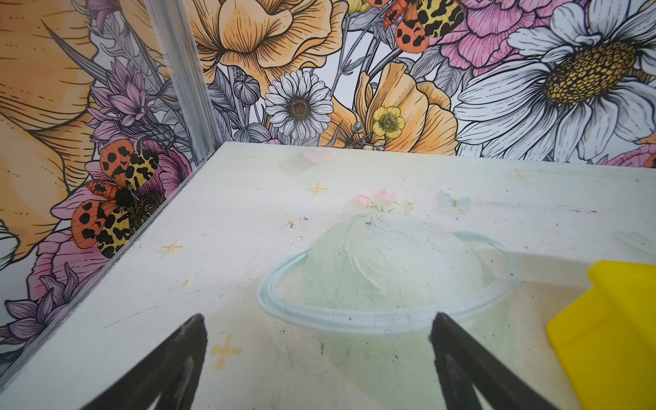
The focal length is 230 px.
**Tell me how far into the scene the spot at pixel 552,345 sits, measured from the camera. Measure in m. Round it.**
0.18m

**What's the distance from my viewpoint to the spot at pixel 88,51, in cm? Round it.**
26cm

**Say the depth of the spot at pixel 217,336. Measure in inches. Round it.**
8in

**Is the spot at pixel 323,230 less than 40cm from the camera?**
Yes

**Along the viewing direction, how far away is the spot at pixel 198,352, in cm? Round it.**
9cm

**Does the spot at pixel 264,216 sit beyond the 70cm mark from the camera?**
No

